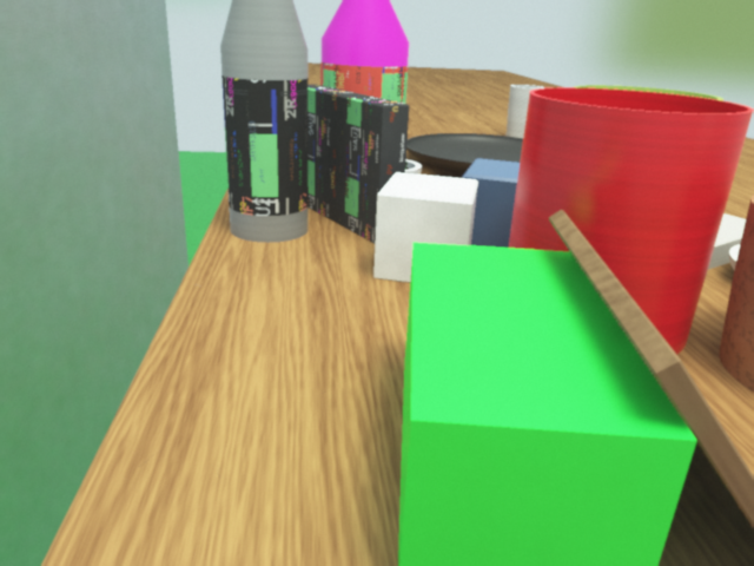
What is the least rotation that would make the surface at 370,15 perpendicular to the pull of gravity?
about 60°
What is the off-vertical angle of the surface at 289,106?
about 0°
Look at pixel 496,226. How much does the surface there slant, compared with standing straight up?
about 0°
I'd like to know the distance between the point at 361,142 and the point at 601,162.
about 6.0 inches
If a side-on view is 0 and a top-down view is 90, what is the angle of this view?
about 23°
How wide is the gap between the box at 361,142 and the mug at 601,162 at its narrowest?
about 3.1 inches
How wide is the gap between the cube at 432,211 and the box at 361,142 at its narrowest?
about 0.3 inches
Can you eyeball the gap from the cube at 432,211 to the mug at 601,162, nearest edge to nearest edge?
about 0.7 inches
